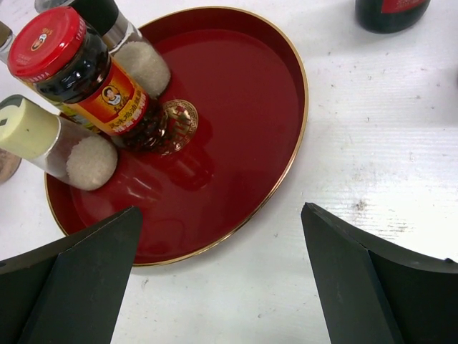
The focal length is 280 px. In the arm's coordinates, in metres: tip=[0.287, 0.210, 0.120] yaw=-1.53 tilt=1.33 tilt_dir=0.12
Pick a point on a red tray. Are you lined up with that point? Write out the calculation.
Red tray: pixel (236, 67)
Spot straight below the gripper: (265, 246)
Error right in the picture ~ -0.015 m
Error up in the picture ~ 0.195 m
Picture right, in the arm's axes = (cos(yaw), sin(yaw)) = (cos(-1.53), sin(-1.53)) = (0.041, -0.999)
Picture up, in the arm's axes = (-sin(yaw), cos(yaw)) = (0.999, 0.041)
Move = error right * picture right + error up * picture up = -0.015 * (0.041, -0.999) + 0.195 * (0.999, 0.041) = (0.194, 0.023) m
Target = tip + move = (0.287, 0.210) + (0.194, 0.023) = (0.481, 0.233) m
Distance to move = sqrt(0.194**2 + 0.023**2) = 0.195 m
Lined up (within 0.02 m)? 0.195 >= 0.02, so no
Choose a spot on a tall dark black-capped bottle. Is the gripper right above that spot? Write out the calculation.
Tall dark black-capped bottle: pixel (379, 16)
Spot straight below the gripper: (265, 246)
Error right in the picture ~ 0.129 m
Error up in the picture ~ 0.194 m
Picture right, in the arm's axes = (cos(yaw), sin(yaw)) = (cos(-1.53), sin(-1.53)) = (0.041, -0.999)
Picture up, in the arm's axes = (-sin(yaw), cos(yaw)) = (0.999, 0.041)
Move = error right * picture right + error up * picture up = 0.129 * (0.041, -0.999) + 0.194 * (0.999, 0.041) = (0.199, -0.121) m
Target = tip + move = (0.287, 0.210) + (0.199, -0.121) = (0.486, 0.089) m
Distance to move = sqrt(0.199**2 + (-0.121)**2) = 0.233 m
Lined up (within 0.02 m)? 0.233 >= 0.02, so no
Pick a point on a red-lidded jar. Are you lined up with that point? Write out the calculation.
Red-lidded jar: pixel (59, 54)
Spot straight below the gripper: (265, 246)
Error right in the picture ~ -0.102 m
Error up in the picture ~ 0.112 m
Picture right, in the arm's axes = (cos(yaw), sin(yaw)) = (cos(-1.53), sin(-1.53)) = (0.041, -0.999)
Picture up, in the arm's axes = (-sin(yaw), cos(yaw)) = (0.999, 0.041)
Move = error right * picture right + error up * picture up = -0.102 * (0.041, -0.999) + 0.112 * (0.999, 0.041) = (0.108, 0.106) m
Target = tip + move = (0.287, 0.210) + (0.108, 0.106) = (0.395, 0.316) m
Distance to move = sqrt(0.108**2 + 0.106**2) = 0.151 m
Lined up (within 0.02 m)? 0.151 >= 0.02, so no
